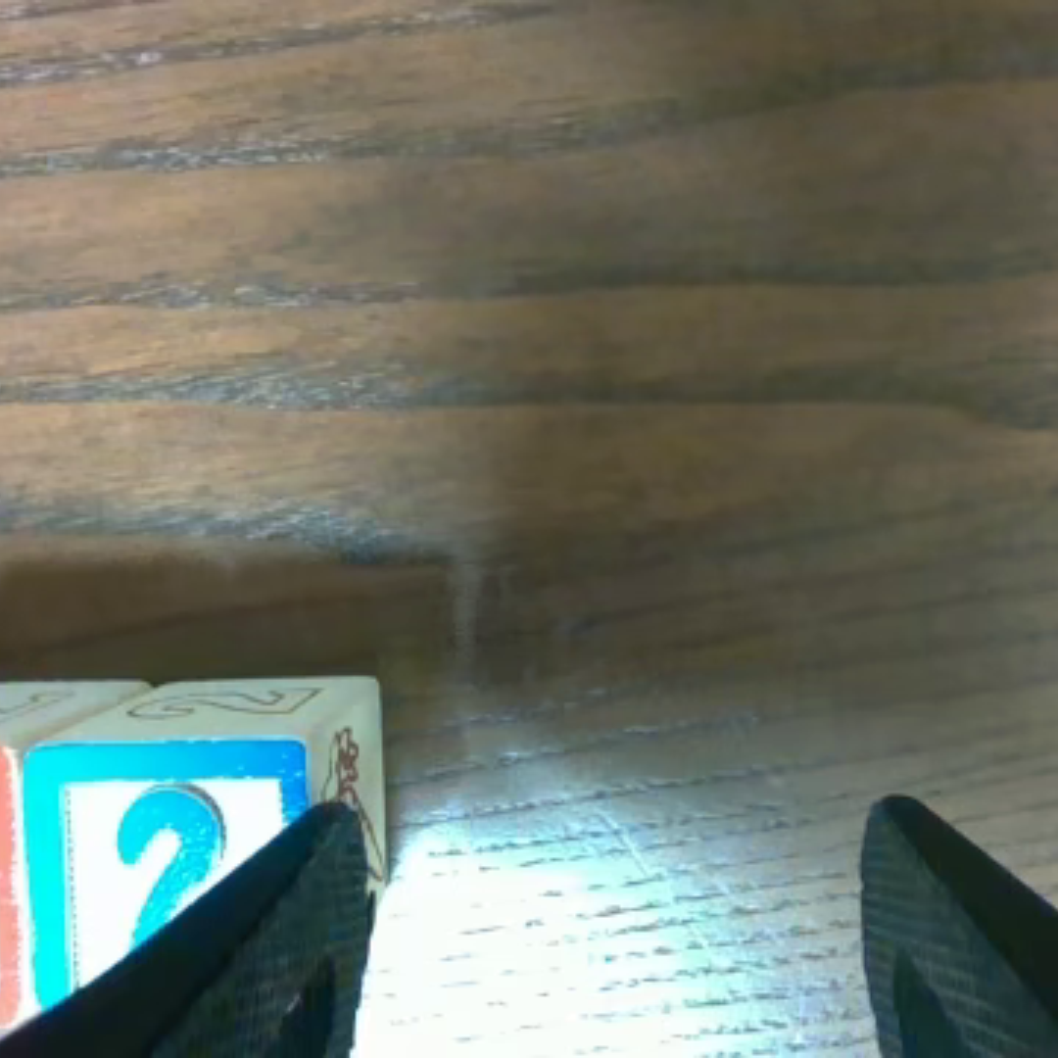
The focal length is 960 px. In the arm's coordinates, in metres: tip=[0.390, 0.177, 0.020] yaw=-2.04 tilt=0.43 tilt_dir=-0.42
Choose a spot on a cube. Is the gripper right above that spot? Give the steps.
Cube: at (171, 783)
Where the gripper would land: (607, 791)
Gap right in the picture: about -0.043 m
Gap up in the picture: about 0.009 m
Picture right, in the arm's axes = (cos(yaw), sin(yaw)) = (cos(-2.04), sin(-2.04)) = (-0.452, -0.892)
Picture up, in the arm's axes = (-sin(yaw), cos(yaw)) = (0.892, -0.452)
Move = gap right * picture right + gap up * picture up = -0.043 * (-0.452, -0.892) + 0.009 * (0.892, -0.452) = (0.027, 0.034) m
Goal = tip + move = (0.390, 0.177) + (0.027, 0.034) = (0.417, 0.211) m
Distance to move = sqrt(0.027^2 + 0.034^2) = 0.043 m
Lined up (within 0.02 m)? 0.043 >= 0.02, so no
